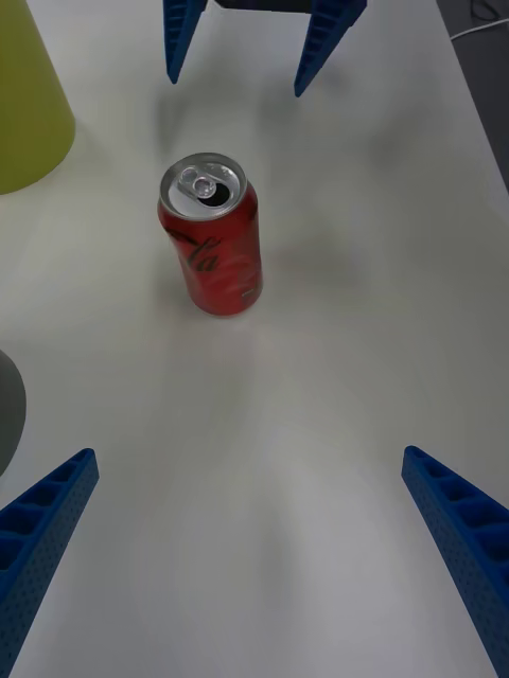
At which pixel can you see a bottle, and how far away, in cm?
I can't tell, because I don't see any bottle.

